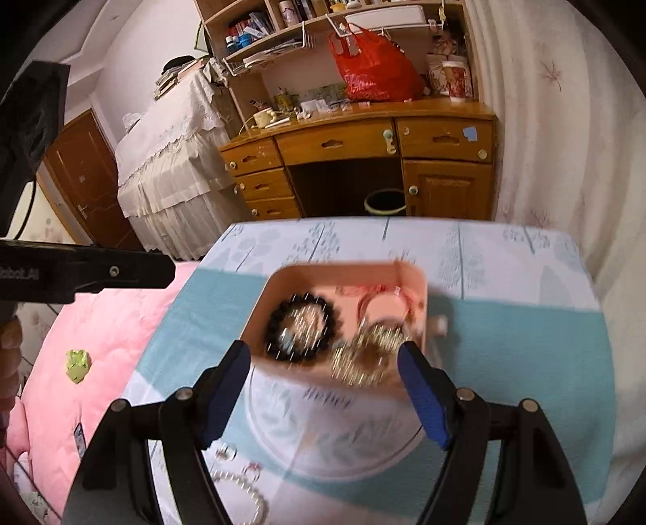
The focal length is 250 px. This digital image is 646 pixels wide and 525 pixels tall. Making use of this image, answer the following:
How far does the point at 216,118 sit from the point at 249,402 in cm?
134.5

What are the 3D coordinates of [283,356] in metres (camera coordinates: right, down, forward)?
(-0.042, 0.081, 0.245)

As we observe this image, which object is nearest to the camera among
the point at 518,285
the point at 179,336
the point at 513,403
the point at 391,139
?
the point at 513,403

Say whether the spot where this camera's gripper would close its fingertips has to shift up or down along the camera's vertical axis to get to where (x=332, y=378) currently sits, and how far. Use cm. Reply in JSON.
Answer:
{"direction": "down", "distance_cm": 4.4}

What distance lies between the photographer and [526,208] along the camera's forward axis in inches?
16.34

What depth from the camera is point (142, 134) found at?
1209 millimetres

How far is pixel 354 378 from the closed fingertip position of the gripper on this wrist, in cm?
7.0

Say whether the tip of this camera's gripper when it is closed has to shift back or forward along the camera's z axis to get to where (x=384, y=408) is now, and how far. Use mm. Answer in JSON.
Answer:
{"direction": "forward", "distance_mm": 68}

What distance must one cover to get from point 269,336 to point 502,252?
31.5 cm

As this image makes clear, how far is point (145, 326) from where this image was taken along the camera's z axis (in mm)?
574

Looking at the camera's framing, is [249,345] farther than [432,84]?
No

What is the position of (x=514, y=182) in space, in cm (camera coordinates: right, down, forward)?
(51.2, -25.6, 48.1)

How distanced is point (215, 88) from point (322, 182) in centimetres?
81.5

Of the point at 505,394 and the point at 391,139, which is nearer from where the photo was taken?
the point at 505,394

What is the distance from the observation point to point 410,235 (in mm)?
336

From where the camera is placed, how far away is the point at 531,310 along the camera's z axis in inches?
8.02

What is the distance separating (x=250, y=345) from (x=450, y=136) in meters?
0.818

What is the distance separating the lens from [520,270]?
241 mm

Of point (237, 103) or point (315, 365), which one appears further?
point (237, 103)

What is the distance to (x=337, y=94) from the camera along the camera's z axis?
1085 mm

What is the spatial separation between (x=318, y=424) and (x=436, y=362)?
0.126 m

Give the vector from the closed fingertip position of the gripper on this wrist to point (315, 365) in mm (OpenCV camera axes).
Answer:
(-10, 53, 112)

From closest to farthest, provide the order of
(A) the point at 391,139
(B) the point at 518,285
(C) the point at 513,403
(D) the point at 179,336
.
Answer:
(C) the point at 513,403 → (B) the point at 518,285 → (D) the point at 179,336 → (A) the point at 391,139

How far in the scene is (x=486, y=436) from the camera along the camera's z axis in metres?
0.049

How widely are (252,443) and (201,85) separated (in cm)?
147.8

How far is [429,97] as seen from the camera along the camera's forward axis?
772 millimetres

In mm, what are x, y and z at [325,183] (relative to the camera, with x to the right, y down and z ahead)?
(7, -510, 1268)
